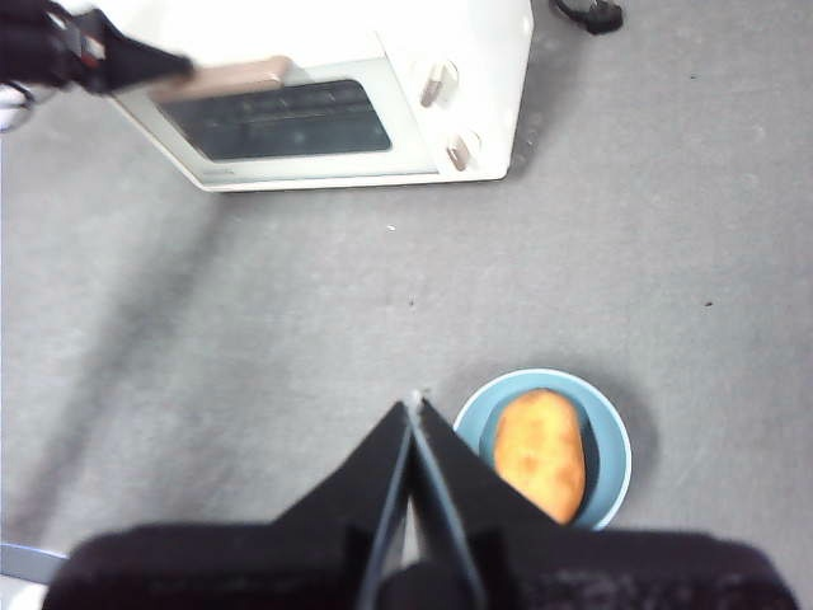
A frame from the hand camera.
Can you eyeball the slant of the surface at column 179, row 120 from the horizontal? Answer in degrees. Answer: 82 degrees
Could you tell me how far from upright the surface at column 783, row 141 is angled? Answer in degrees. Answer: 90 degrees
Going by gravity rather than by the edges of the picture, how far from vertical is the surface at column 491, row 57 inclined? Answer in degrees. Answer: 0 degrees
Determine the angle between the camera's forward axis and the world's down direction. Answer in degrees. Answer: 34 degrees
